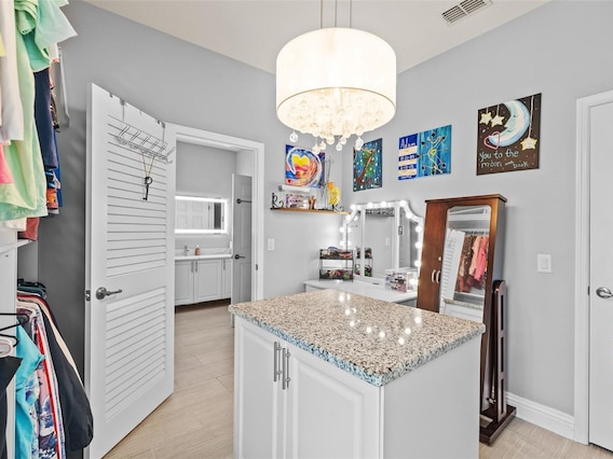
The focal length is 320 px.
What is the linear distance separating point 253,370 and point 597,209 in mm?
2171

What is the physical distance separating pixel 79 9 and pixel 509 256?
133 inches

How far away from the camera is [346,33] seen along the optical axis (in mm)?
1225

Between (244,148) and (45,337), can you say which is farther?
(244,148)

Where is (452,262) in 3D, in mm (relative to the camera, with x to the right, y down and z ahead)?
(1090, 245, 2374)

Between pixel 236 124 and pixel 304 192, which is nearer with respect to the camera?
pixel 236 124

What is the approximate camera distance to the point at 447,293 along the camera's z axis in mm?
2385

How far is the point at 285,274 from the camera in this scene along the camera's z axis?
3321mm

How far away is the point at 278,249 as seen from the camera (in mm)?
3284

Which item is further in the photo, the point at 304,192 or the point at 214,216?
the point at 214,216

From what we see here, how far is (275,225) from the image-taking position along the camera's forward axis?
3.26 meters

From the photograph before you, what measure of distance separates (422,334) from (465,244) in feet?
4.19

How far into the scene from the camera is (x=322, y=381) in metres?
1.16

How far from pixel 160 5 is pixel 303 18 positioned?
3.21 ft

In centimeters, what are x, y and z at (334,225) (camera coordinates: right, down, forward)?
(32, -4, 374)

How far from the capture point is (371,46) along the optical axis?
1247mm

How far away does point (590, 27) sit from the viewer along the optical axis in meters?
1.91

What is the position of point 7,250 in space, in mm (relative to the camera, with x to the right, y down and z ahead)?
(-828, 58, 932)

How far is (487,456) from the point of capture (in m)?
1.83

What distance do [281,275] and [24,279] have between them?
6.46 ft

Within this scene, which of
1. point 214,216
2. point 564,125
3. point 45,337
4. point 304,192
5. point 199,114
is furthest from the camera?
point 214,216

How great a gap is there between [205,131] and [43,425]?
2.18 m

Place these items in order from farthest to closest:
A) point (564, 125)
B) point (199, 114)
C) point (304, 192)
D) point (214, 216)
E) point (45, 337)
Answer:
point (214, 216) → point (304, 192) → point (199, 114) → point (564, 125) → point (45, 337)
